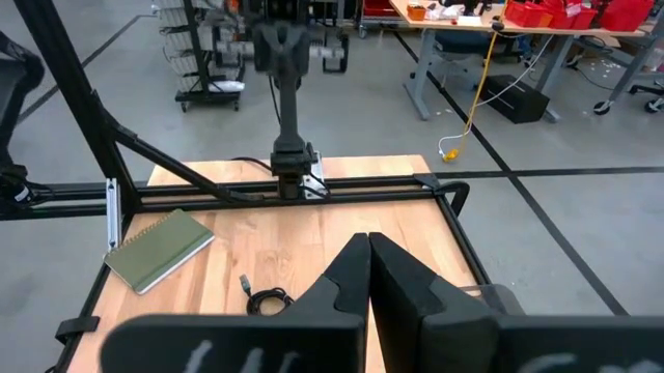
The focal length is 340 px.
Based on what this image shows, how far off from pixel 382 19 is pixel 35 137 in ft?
12.27

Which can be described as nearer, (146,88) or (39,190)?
(39,190)

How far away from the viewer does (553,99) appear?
3.29 m

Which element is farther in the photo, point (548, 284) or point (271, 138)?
point (271, 138)

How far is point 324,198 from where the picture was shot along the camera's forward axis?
2.656 feet

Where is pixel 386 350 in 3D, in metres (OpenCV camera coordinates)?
(0.013, 0.040, 0.081)

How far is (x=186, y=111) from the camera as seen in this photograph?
8.922ft

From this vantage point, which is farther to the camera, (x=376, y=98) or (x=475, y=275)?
(x=376, y=98)

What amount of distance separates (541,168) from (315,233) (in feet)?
7.51

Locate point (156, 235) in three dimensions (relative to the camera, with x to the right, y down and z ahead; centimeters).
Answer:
(-37.5, 10.0, 70.6)

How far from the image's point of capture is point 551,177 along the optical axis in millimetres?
2347

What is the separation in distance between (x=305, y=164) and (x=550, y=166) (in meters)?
2.38

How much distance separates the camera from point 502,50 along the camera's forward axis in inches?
153.34

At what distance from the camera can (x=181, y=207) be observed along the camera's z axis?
77.0 centimetres

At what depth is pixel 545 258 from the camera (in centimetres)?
180.2

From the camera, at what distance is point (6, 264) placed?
1.59 m

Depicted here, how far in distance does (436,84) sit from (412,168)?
2779 mm

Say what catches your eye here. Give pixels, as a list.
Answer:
- coiled black cable (268, 302)
